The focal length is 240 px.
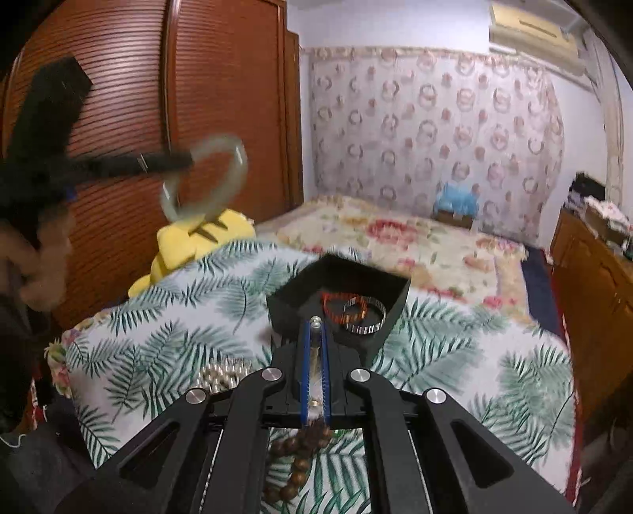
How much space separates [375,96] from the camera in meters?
1.659

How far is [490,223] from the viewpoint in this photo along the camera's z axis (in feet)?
5.323

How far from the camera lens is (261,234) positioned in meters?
1.050

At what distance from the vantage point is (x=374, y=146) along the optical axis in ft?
6.242

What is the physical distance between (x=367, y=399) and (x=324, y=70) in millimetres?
2494

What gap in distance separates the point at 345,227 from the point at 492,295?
77.5 cm

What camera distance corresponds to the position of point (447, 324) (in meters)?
0.287

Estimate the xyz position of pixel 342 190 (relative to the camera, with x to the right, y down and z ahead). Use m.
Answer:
(0.265, -0.739, 2.270)

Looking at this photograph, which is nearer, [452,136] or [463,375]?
[463,375]

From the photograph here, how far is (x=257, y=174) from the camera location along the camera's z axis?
3.896 ft

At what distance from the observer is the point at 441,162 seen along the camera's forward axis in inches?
65.99

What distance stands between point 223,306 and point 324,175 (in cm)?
218.6

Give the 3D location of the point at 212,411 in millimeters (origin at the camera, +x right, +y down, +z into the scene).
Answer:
(-33, 47, 64)

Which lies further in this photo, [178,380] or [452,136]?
[452,136]

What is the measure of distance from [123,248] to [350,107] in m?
2.023

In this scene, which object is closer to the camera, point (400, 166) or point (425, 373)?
point (425, 373)

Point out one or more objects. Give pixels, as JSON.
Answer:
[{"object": "striped metal bracelet", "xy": [366, 329]}, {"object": "red bead bracelet", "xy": [330, 307]}, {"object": "black open box", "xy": [285, 305]}]

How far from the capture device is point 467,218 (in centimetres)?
157.9
